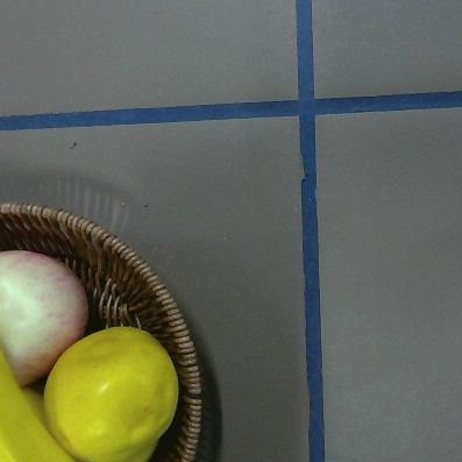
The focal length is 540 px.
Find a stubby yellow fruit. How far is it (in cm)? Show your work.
Location: (109, 393)
Edge pixels: (57, 362), (167, 429)
Apparent span = sqrt((167 - 57)**2 + (429 - 362)**2) = 129 px
Real span ~ 7.0 cm
Depth = focal length * real span / apparent span = 540 * 7.0 / 129 = 29.3 cm
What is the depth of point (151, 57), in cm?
35.8
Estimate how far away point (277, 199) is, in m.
0.35
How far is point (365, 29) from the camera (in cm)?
34.2
